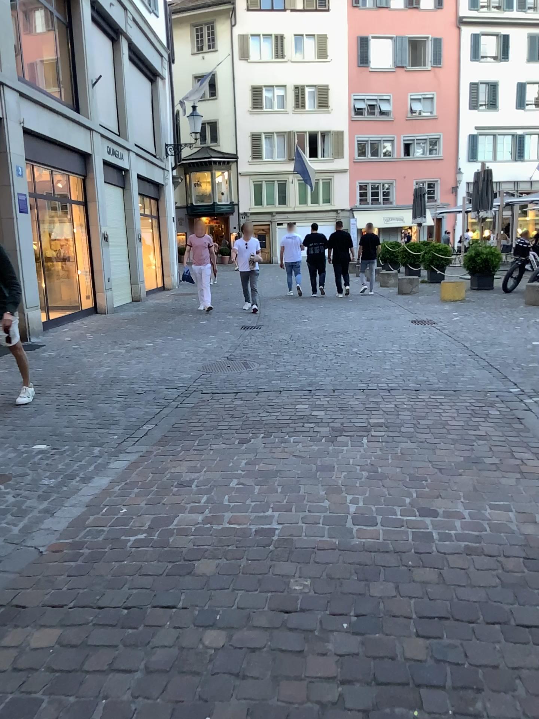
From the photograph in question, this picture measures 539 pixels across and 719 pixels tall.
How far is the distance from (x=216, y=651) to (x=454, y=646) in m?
0.75

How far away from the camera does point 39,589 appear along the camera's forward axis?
2346 millimetres

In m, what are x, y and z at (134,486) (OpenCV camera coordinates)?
(-0.75, 0.75, 3.35)

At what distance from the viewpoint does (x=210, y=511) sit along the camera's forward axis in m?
2.94

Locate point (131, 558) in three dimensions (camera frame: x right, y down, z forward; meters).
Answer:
(-0.58, 0.88, 2.52)

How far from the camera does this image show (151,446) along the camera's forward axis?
4016 mm

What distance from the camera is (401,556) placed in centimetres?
242

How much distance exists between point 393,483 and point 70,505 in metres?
1.71

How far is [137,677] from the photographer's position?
180 cm

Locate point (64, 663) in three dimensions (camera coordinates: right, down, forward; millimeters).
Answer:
(-648, 990, 1896)

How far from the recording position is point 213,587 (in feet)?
7.41

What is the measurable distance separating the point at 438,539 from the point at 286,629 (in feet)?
2.88

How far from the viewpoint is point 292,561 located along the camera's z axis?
7.91ft

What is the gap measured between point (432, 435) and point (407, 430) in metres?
0.19

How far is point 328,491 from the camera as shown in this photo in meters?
3.10

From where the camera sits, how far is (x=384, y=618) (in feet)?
6.61

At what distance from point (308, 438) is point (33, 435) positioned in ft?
6.64
